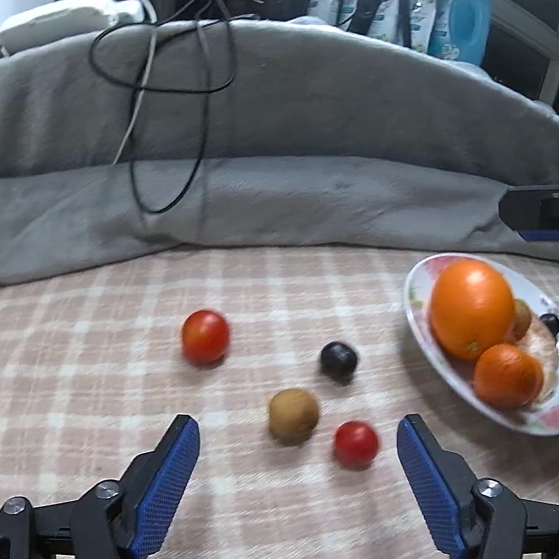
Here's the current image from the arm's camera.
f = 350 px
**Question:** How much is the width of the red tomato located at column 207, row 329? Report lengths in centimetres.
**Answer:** About 2.9 cm.

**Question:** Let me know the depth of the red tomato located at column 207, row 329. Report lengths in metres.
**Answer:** Somewhere near 0.200 m.

